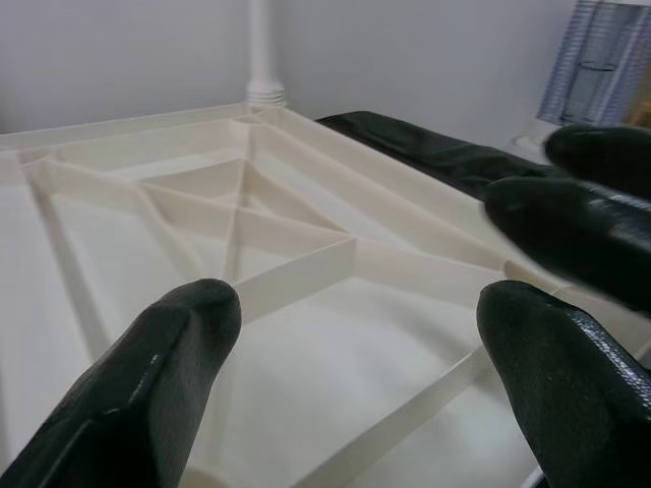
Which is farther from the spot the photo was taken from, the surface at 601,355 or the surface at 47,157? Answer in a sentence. It's the surface at 47,157.
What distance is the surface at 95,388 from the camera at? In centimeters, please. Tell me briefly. Maybe 6.1 centimeters.
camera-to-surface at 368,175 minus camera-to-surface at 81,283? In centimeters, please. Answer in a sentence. Depth difference is 16.1 centimeters.
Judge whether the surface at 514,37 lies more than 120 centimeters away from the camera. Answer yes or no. no
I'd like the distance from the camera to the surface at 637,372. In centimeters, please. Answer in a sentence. It's roughly 6.1 centimeters from the lens.
